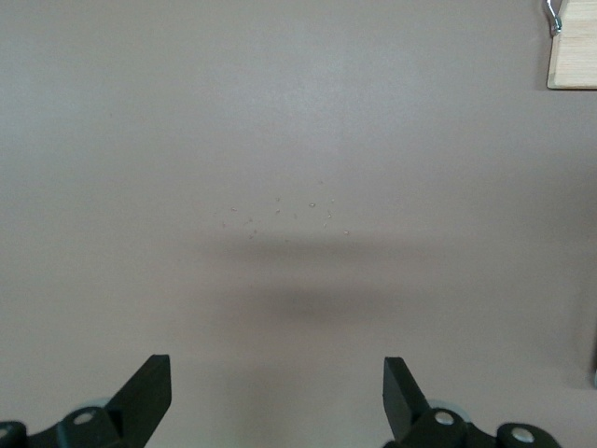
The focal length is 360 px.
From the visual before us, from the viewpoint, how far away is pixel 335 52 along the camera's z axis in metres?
0.47

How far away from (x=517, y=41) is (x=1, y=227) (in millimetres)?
771

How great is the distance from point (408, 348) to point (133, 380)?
471 millimetres

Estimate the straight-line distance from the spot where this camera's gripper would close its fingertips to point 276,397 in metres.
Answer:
0.44

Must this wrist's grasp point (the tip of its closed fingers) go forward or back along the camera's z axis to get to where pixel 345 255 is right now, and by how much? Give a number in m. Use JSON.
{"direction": "forward", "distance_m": 0.347}

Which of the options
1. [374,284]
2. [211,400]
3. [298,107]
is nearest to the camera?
[298,107]

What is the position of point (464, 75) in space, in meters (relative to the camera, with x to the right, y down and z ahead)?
(0.208, -0.195, 0.459)

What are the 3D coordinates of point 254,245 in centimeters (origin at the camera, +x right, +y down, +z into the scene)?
(-6.8, 2.4, 52.0)

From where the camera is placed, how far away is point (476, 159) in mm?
475

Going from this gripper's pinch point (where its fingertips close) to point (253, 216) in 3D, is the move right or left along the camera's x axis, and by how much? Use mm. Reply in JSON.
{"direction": "left", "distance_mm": 58}

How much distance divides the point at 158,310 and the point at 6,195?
0.28 m

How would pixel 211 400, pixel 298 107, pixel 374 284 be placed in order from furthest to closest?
pixel 211 400 → pixel 374 284 → pixel 298 107

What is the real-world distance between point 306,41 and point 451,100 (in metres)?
0.20

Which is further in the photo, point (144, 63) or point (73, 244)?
point (73, 244)

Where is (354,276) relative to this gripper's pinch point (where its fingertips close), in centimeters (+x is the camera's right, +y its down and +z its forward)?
(8.6, 0.7, 35.1)

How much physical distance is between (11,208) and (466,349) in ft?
2.32

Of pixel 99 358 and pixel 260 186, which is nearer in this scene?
pixel 260 186

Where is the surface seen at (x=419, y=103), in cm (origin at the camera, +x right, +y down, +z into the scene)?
(15.4, -16.3, 46.9)

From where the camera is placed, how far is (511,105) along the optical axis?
0.46 metres

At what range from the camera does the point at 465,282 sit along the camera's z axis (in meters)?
0.50

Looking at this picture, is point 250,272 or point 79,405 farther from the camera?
point 79,405

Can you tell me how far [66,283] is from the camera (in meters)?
0.56

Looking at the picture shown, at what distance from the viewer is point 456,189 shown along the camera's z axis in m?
0.48

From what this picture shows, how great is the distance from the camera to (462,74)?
0.46 meters

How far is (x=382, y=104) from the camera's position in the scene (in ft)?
1.55

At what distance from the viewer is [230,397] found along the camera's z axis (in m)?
0.57

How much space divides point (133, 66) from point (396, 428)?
535 millimetres
